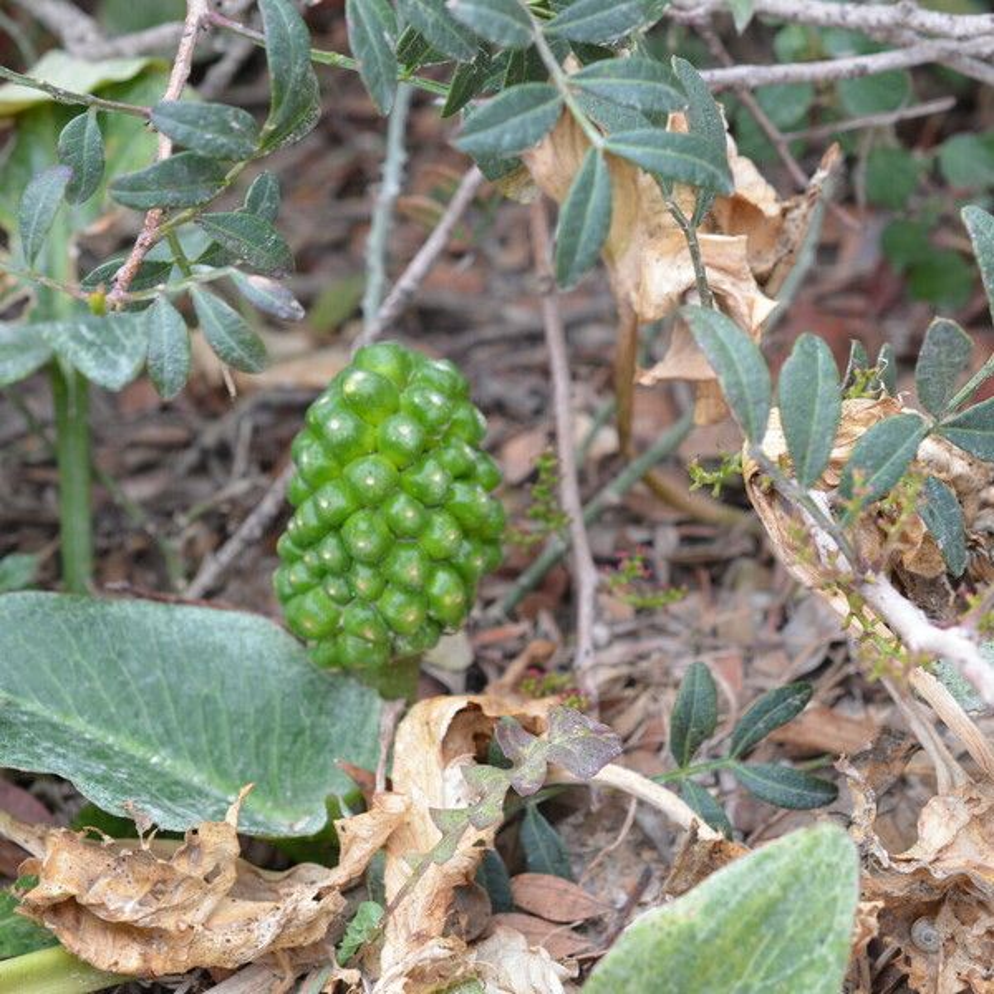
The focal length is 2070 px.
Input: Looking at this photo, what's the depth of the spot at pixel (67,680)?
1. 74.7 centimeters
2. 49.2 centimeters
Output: 2
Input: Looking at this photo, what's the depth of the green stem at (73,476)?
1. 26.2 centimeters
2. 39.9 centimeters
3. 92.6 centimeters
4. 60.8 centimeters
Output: 4
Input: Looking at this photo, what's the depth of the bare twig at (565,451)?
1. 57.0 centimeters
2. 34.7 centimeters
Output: 1
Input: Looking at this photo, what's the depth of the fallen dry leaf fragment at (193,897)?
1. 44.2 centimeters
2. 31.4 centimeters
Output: 1
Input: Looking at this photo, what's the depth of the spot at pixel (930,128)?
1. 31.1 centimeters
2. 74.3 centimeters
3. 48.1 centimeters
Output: 2
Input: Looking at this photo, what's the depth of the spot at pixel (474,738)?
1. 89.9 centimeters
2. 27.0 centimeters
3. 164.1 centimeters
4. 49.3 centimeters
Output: 4
